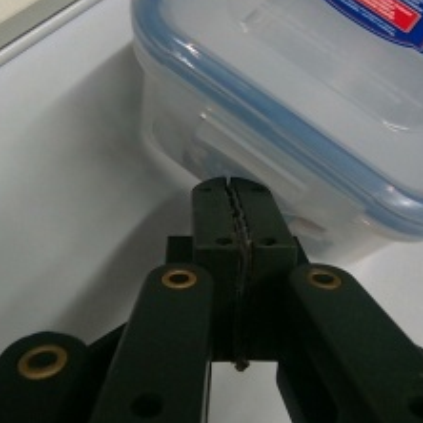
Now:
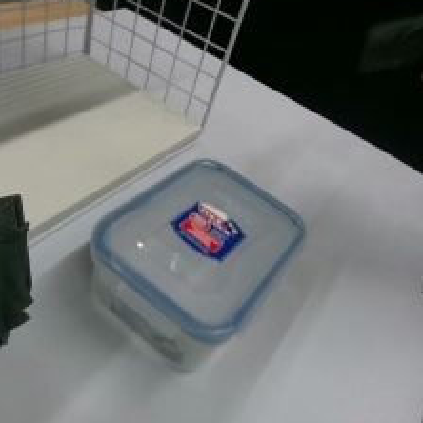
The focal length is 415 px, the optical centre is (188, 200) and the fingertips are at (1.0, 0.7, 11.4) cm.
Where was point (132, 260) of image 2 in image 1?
[230, 52]
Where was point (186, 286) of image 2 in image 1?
[363, 108]
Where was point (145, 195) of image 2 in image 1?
out of view
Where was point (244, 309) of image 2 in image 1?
out of view
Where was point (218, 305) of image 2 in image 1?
out of view
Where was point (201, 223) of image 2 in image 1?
out of view
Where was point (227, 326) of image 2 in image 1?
out of view
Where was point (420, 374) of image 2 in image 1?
out of view
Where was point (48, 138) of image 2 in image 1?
out of view
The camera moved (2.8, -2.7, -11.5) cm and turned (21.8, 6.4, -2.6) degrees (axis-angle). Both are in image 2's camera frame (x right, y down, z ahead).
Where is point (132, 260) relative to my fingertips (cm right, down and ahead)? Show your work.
Same point in image 1: (230, 52)
Lens distortion: small
Corrected for the turn = (230, 52) rotated by (-21.8, -6.4, 2.6) degrees = (185, 217)
Disparity in x = 185 - 132 = 53 px
Pixels from centre = 185 - 188 = -3 px
Depth = (focal length × move right - pixels from centre × move ahead) / disparity = (415 × 2.8 - (-3) × (-11.5)) / 53 = (1162 - 34.5) / 53 = 1127.5 / 53 = 21.3 cm
Right of the camera = (x - centre x) × depth / focal length = (132 - 188) × 21.3 / 415 = -2.9 cm
Down from the camera = (y - centre y) × depth / focal length = (260 - 200) × 21.3 / 415 = 3.1 cm
Offset = (right, down, depth) - fingertips = (-2.9, 3.1, 21.3) - (1.0, 0.7, 11.4) = (-3.9, 2.4, 9.9) cm
Between the fingers? no
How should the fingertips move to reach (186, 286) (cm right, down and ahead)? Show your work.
Same point in image 1: (363, 108)
Lens distortion: small
Corrected for the turn = (363, 108) rotated by (-21.8, -6.4, 2.6) degrees = (309, 275)
Disparity in x = 309 - 186 = 123 px
Pixels from centre = 309 - 188 = 121 px
Depth = (focal length × move right - pixels from centre × move ahead) / disparity = (415 × 2.8 - 121 × (-11.5)) / 123 = (1162 - (-1391.5)) / 123 = 2553.5 / 123 = 20.8 cm
Right of the camera = (x - centre x) × depth / focal length = (186 - 188) × 20.8 / 415 = -0.1 cm
Down from the camera = (y - centre y) × depth / focal length = (286 - 200) × 20.8 / 415 = 4.3 cm
Offset = (right, down, depth) - fingertips = (-0.1, 4.3, 20.8) - (1.0, 0.7, 11.4) = (-1.1, 3.6, 9.4) cm
Between the fingers? no
